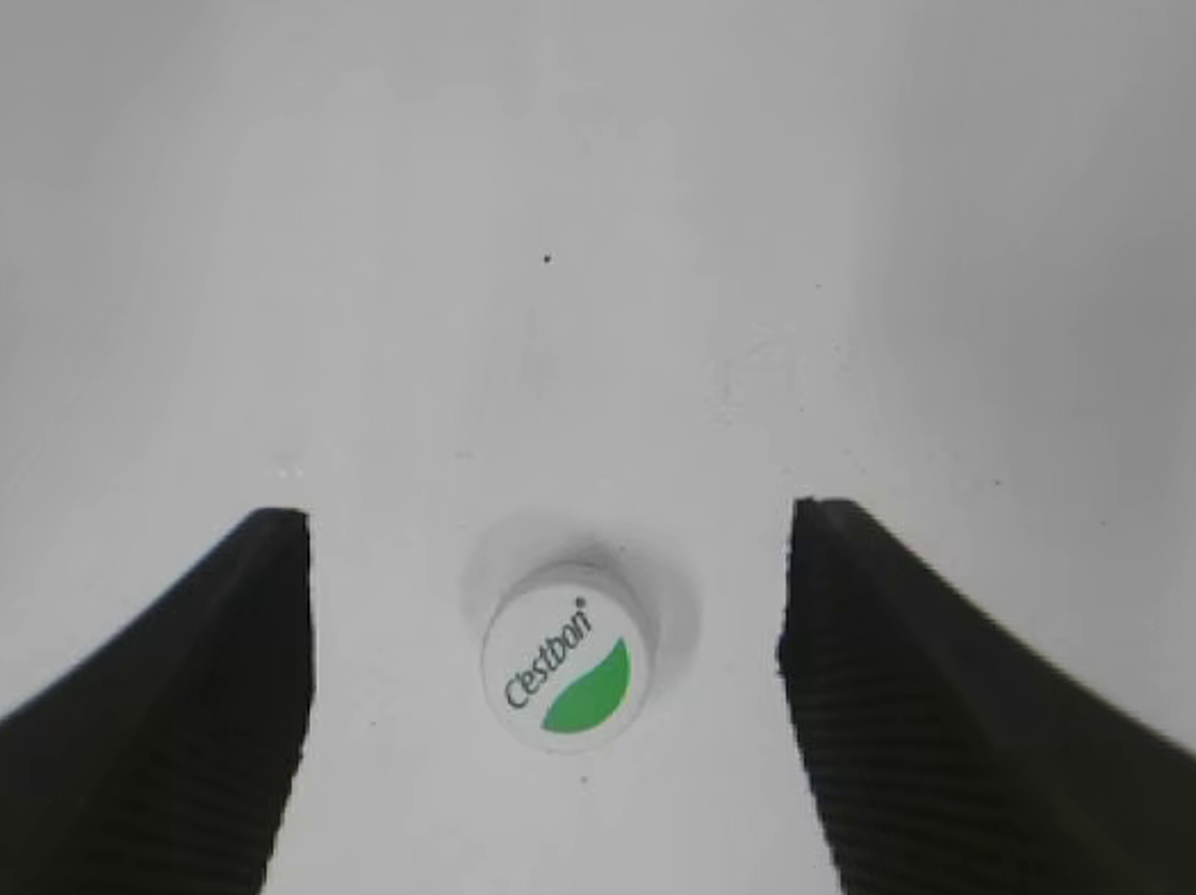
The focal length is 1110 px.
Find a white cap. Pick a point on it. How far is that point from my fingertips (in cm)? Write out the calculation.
Where the fingertips would meet: at (553, 586), depth ≈ 12.1 cm
White cap: at (566, 650), depth ≈ 19.7 cm
Ahead = object depth − fingertip depth = 19.7 − 12.1 = 7.6 cm
Right of the fingertips ≈ 0.2 cm
Down from the fingertips ≈ 2.7 cm
Straight-line distance = √(ahead² + right² + down²) = √(7.6² + 0.2² + 2.7²) = 8.1 cm
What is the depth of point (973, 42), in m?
0.196
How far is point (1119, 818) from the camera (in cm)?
6.6
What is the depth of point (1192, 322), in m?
0.193
